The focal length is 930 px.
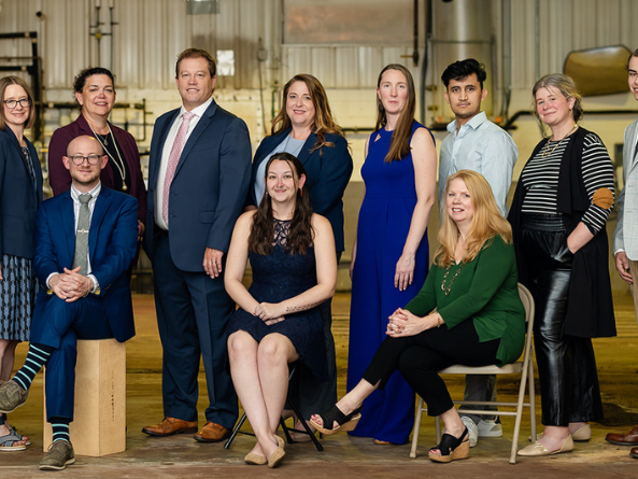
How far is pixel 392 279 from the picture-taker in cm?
404

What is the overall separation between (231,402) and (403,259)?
3.18ft

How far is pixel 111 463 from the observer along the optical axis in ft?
11.4

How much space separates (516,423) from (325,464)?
0.75 metres

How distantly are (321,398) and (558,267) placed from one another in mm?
1115

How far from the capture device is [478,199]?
12.2 ft

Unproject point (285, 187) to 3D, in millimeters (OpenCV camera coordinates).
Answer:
(-134, -207, 3734)

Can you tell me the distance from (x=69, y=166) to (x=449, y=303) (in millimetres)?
1634

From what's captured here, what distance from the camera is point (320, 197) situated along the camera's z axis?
4.08 meters

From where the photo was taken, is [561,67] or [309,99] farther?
[561,67]

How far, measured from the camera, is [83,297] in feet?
11.9

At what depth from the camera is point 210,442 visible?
3.90 m

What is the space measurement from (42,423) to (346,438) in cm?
147

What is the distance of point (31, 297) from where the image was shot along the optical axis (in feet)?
12.5

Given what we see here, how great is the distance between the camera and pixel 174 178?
4061mm

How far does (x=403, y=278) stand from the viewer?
156 inches

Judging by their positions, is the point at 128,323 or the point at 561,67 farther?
the point at 561,67

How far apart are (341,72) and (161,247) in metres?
8.74

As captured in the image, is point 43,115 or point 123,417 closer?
point 123,417

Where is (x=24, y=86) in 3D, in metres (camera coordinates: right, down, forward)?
(-1.24, -0.65, 3.87)

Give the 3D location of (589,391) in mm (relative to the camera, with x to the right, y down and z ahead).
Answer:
(1134, 640, 4016)
